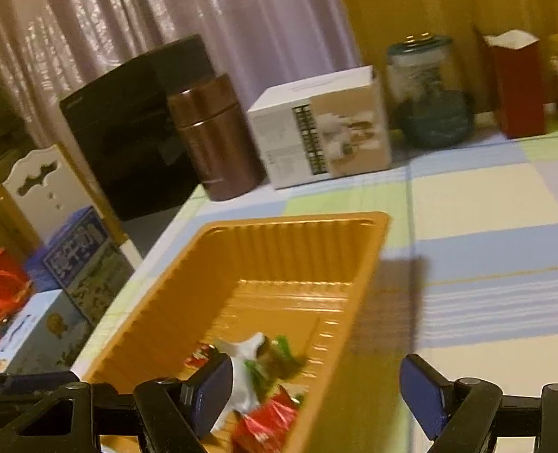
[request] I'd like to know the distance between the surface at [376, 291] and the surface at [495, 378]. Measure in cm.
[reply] It's about 15.0 cm.
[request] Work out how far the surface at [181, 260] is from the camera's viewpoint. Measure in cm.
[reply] It's about 41.1 cm away.
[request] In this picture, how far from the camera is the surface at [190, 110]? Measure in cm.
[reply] Roughly 61.2 cm.
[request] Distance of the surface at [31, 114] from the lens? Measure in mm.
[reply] I'd estimate 1896 mm.
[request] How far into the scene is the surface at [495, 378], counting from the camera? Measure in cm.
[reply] It's about 24.3 cm away.
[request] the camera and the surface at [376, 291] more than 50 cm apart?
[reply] No
